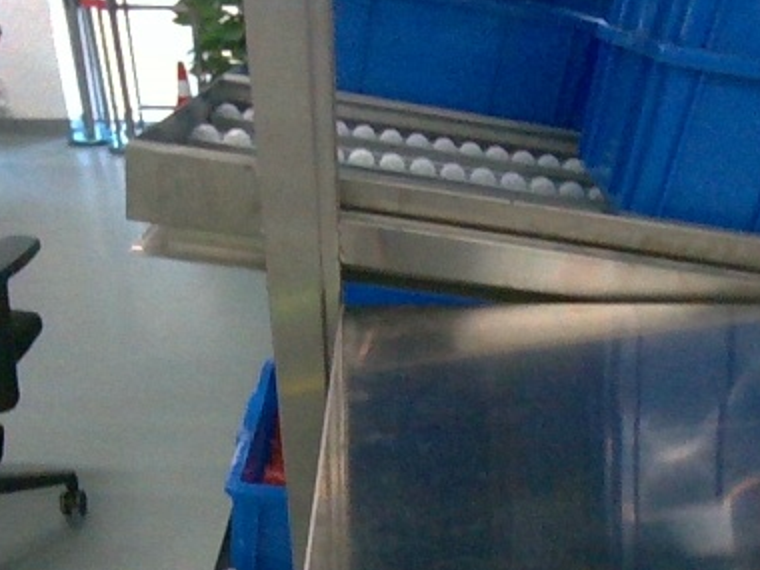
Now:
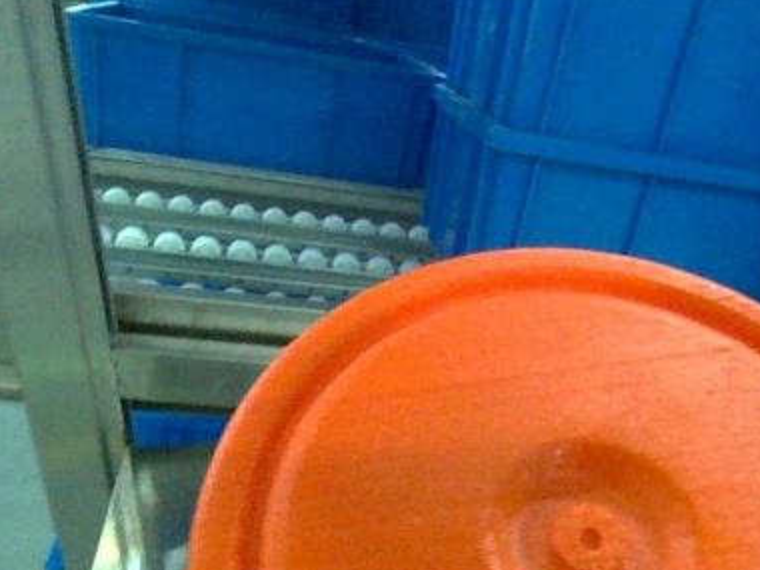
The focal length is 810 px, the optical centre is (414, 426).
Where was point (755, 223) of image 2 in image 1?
out of view
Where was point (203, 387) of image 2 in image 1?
[409, 257]
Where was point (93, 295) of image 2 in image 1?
[329, 171]
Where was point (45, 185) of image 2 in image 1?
[306, 75]
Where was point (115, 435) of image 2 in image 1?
[332, 295]
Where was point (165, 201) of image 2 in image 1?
[350, 129]
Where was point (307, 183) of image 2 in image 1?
[471, 119]
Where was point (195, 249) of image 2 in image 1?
[383, 163]
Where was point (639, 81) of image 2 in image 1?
out of view
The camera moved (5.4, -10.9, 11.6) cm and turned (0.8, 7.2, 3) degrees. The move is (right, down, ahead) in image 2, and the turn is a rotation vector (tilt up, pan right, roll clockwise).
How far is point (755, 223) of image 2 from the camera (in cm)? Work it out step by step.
Same point in image 1: out of view, so can't triangulate
Estimated depth ≈ 69.8 cm
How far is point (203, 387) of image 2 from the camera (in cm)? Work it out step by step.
Same point in image 1: (409, 257)
Lens distortion: small
With the camera's turn undone = (409, 257) rotated by (-0.8, -7.2, -3) degrees = (298, 270)
Disparity in y = 270 - 387 = -117 px
Pixels from centre = 270 - 426 = -156 px
Depth = (focal length * move down - pixels from centre * move ahead) / disparity = (810 * (-10.9) - (-156) * 11.6) / (-117) = (-8829 - (-1809.6)) / (-117) = -7019.4 / (-117) = 60.0 cm
